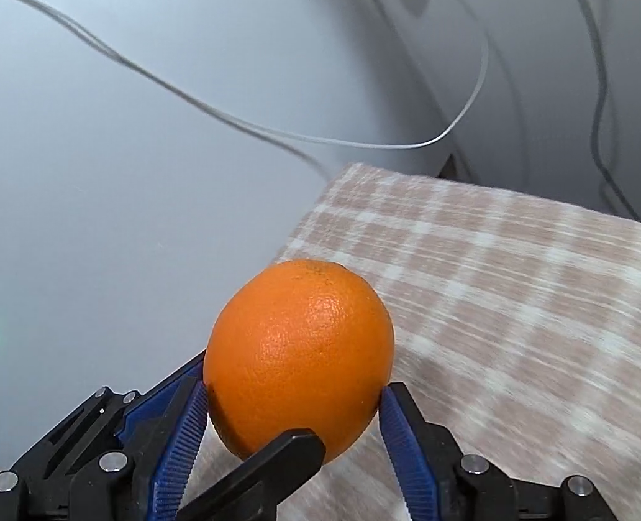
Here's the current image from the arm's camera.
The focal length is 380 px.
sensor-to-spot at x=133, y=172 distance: 25.8 centimetres
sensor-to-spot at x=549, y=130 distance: 35.4 centimetres
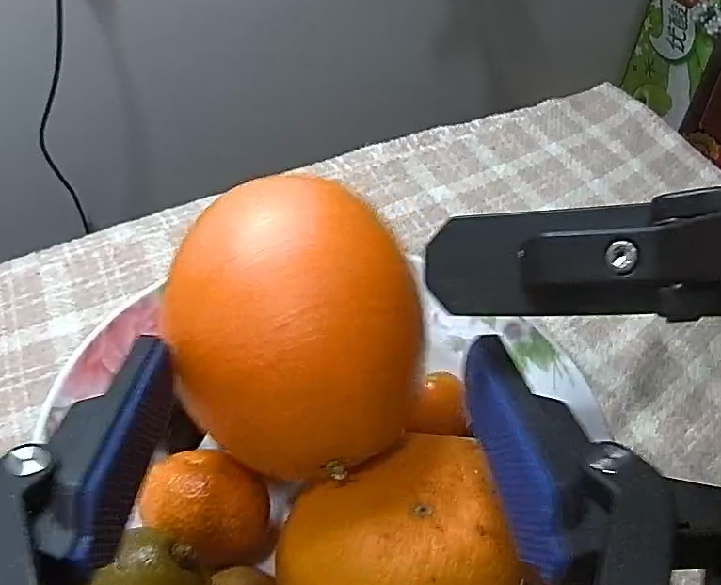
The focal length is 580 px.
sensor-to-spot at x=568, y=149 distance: 34.1 centimetres
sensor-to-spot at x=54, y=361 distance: 20.4 centimetres
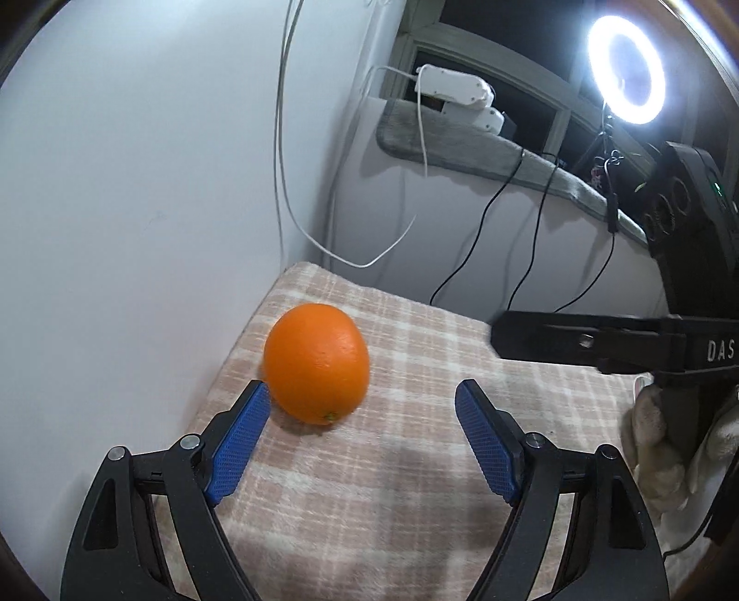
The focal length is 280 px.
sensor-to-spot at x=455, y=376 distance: 22.5 centimetres
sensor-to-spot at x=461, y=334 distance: 26.9 centimetres
